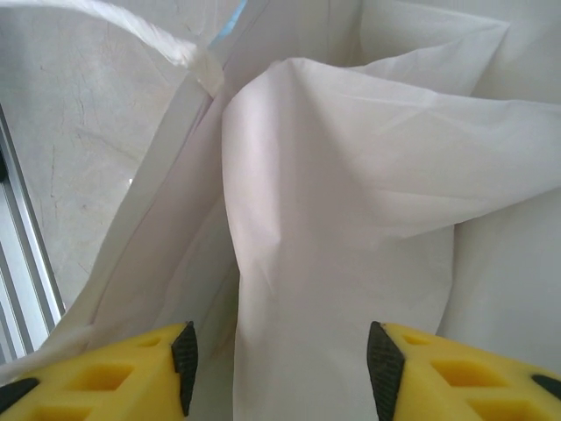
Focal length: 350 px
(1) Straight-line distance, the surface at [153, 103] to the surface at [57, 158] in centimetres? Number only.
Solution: 11.6
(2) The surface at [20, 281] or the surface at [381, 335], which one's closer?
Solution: surface at [381, 335]
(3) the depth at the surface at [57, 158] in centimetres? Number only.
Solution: 35.1
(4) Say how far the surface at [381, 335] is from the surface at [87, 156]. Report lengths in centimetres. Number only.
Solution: 35.6
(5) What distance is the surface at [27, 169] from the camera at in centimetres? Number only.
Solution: 35.3
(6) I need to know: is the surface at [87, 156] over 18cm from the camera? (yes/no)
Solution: Yes
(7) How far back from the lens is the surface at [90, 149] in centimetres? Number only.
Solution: 34.9
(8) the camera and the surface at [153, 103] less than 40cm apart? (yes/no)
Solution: Yes
